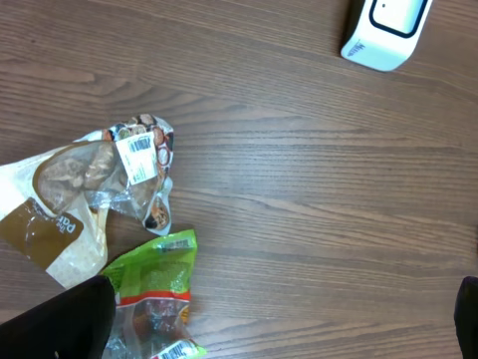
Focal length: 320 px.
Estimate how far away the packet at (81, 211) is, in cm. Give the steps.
Real span ≈ 13.6 cm
Edges: (58, 148), (102, 266)
Apparent span = √((102 − 58)² + (266 − 148)²) = 126 px
Distance from the camera = focal length × real span / apparent span = 320 × 13.6 / 126 = 34.5 cm
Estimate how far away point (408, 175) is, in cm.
49.8
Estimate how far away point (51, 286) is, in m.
0.371
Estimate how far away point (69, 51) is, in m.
0.382
